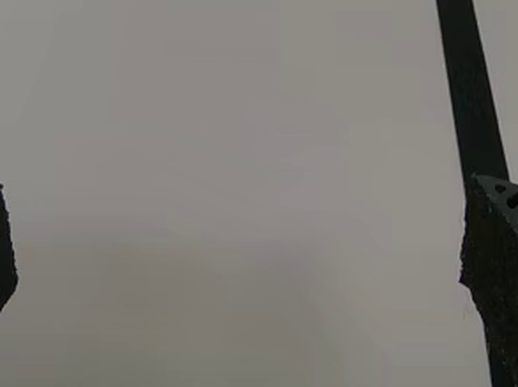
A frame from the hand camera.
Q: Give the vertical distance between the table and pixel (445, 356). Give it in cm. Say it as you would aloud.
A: Zero centimetres.
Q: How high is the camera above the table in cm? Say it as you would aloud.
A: Twenty-eight centimetres.
